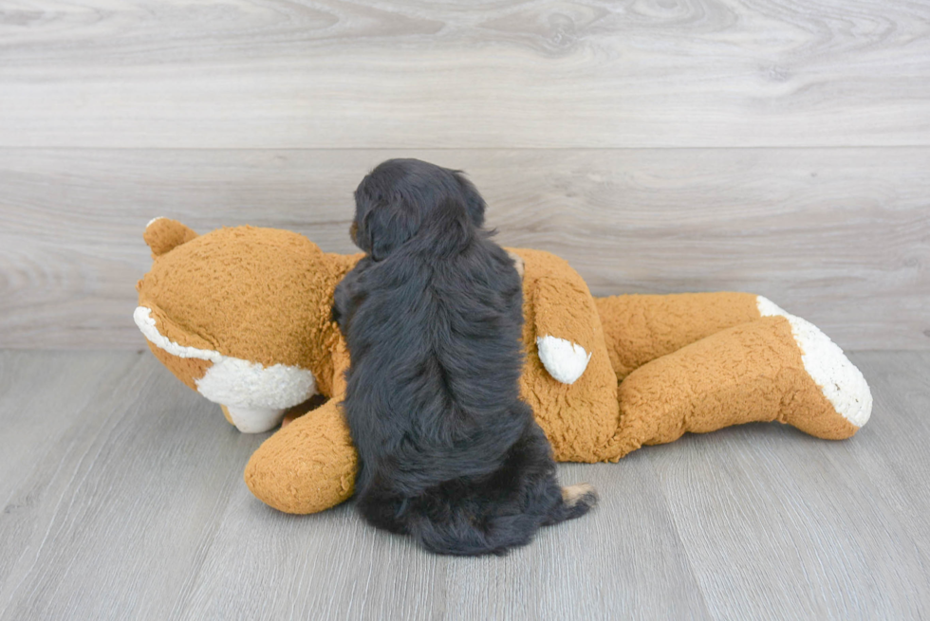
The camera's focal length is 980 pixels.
Looking through the camera, the brown plush toy located at (567,372) is about 73 cm away.
Looking at the black puppy located at (441,373) and the surface at (259,171), the one further back is the surface at (259,171).
The distance from the camera to the surface at (753,445) is 79 cm.
The surface at (438,364) appears at a camera distance of 66 cm.
In this image, the depth of the surface at (127,248) is roughly 91 cm.
